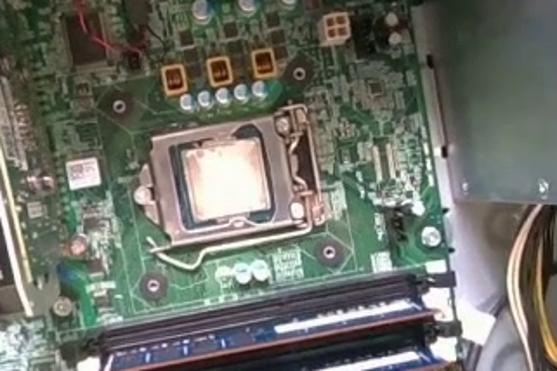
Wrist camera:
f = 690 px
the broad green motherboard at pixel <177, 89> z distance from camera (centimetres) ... 28
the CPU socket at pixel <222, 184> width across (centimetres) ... 5
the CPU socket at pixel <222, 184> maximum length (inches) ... 3
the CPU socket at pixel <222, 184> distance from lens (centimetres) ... 28
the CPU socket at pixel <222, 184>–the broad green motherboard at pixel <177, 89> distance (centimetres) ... 4
